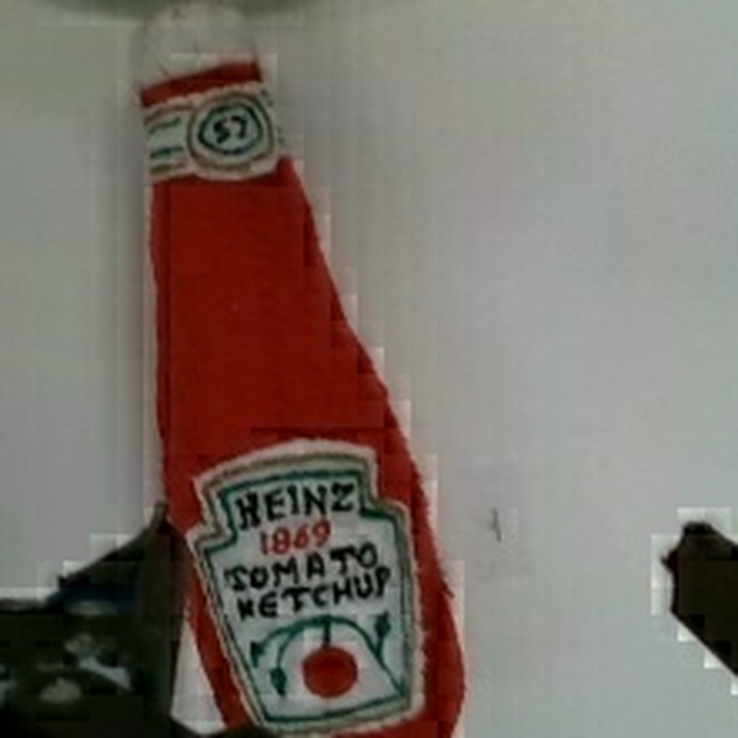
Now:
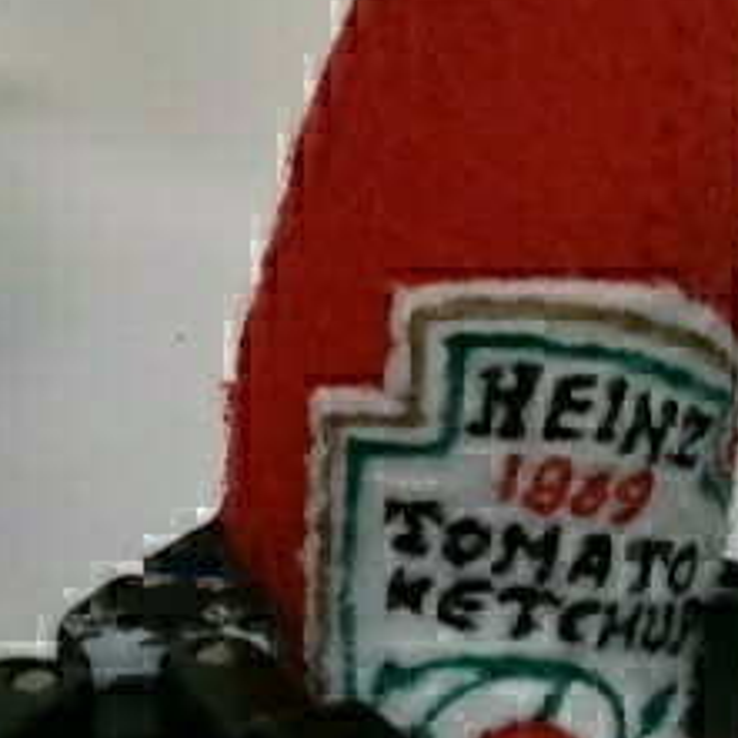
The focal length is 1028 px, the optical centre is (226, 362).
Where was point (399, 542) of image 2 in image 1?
moved
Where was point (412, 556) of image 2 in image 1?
moved
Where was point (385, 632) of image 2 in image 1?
moved
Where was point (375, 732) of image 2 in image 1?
on the gripper
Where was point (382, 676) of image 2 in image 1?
moved
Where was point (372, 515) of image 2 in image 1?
moved
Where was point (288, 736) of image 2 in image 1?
on the gripper
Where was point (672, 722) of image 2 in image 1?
moved
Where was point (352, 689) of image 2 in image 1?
moved
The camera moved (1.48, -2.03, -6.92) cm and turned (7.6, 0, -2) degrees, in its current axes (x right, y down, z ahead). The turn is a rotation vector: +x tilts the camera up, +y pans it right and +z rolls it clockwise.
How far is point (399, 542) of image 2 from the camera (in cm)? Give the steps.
Same point in image 1: it moved, so can't triangulate
Depth by eye ≈ 11.4 cm
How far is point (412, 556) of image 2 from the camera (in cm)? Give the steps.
Same point in image 1: it moved, so can't triangulate
Depth by eye ≈ 11.4 cm
